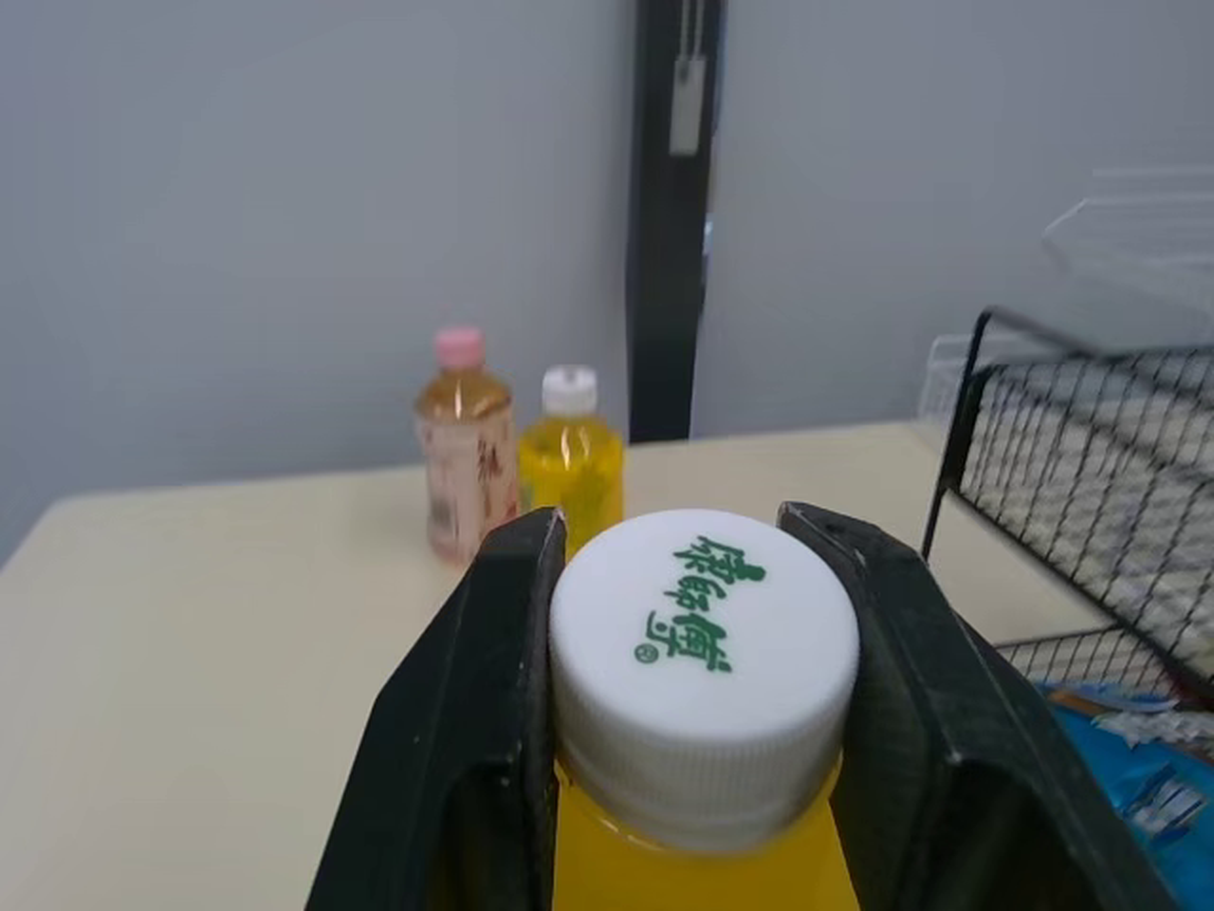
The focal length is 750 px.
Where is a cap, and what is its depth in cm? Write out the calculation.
Position in the image: (706, 644)
Edges: (704, 511), (704, 851)
Apparent size = 851 - 511 = 340 px
True size ~ 3.4 cm
Distance from the camera = focal length * true size / apparent size = 750 * 3.4 / 340 = 7.5 cm
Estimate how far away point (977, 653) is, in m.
0.065
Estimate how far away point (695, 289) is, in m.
0.627
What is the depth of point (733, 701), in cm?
6.5
